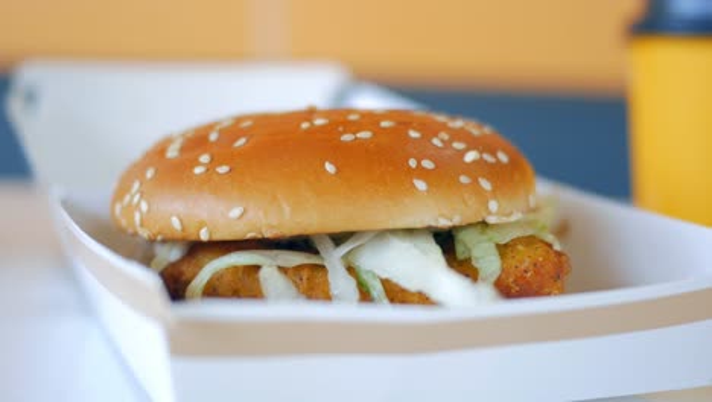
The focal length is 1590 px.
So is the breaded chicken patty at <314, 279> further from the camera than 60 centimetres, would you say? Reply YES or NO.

NO

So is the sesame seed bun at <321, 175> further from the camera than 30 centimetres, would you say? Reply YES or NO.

YES

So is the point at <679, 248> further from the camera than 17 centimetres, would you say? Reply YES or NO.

YES

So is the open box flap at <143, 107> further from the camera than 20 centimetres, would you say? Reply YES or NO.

YES

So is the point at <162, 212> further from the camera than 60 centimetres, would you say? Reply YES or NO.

NO

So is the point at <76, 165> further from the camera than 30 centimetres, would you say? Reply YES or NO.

YES

